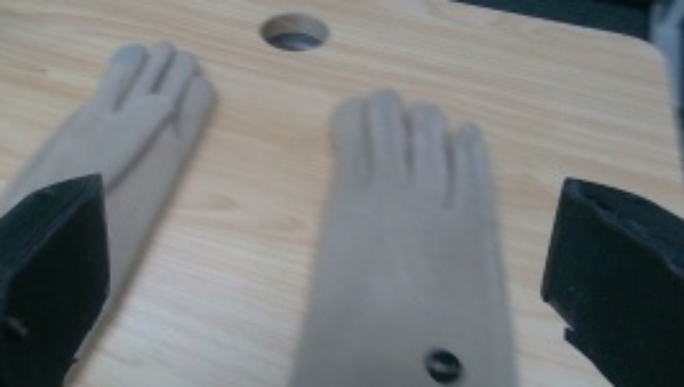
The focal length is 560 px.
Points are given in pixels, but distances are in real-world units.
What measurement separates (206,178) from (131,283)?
2.89 inches

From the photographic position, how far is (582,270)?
0.292 feet

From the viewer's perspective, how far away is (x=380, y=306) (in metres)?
0.244

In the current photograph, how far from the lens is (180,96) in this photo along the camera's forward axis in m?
0.325

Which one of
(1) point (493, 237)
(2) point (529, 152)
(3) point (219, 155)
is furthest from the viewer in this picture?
(2) point (529, 152)

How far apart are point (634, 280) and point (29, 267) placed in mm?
78

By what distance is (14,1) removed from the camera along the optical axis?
0.397 m

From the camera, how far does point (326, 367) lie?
0.227m

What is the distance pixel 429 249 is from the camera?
10.38 inches

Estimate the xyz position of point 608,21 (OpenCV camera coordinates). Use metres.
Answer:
(0.722, -0.473, 1.616)

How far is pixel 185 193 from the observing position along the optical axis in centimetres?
29.0

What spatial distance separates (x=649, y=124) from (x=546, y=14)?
1388 millimetres

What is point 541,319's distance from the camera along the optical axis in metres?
0.264

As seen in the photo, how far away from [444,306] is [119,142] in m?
0.188

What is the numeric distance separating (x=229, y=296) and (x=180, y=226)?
4.8cm

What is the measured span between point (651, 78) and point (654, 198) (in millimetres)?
117

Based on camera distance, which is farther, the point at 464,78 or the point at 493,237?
the point at 464,78

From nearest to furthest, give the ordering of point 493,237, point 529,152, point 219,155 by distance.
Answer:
point 493,237, point 219,155, point 529,152

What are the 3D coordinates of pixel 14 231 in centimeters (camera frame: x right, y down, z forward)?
(-4.4, 0.5, 6.9)

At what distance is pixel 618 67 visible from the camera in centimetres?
40.3

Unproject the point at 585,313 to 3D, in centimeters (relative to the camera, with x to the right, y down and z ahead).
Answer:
(3.6, 1.8, 8.9)

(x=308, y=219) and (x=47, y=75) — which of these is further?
(x=47, y=75)

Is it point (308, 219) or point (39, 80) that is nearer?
point (308, 219)
